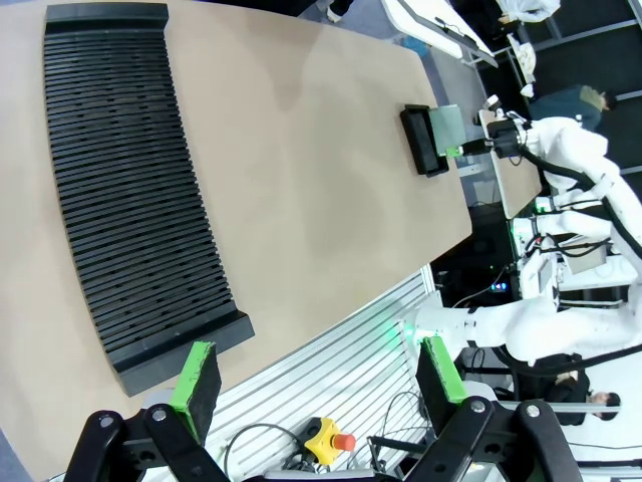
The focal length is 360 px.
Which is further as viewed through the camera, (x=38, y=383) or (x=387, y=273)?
(x=387, y=273)

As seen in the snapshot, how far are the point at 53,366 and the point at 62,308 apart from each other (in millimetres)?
65

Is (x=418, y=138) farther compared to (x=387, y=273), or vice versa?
(x=418, y=138)

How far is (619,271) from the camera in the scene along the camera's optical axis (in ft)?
10.712

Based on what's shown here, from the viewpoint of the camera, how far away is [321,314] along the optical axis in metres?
0.594

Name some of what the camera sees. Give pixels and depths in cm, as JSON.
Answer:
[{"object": "black slotted rack", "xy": [130, 192], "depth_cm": 38.3}]

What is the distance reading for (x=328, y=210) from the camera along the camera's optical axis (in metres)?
0.640

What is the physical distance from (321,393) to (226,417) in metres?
0.242

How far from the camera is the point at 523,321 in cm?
77.8

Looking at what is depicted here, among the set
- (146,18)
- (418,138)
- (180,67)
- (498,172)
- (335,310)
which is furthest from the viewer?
(498,172)

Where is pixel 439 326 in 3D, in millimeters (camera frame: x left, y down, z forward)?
(-337, 227, 976)

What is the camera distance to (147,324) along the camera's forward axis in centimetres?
37.7

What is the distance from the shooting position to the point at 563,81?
3295 mm

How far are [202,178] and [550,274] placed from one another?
2.649m

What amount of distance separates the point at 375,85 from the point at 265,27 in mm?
320

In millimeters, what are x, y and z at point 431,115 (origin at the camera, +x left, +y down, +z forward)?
(-305, -357, 922)

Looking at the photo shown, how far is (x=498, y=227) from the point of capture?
1.908 meters

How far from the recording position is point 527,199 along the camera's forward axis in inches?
83.30
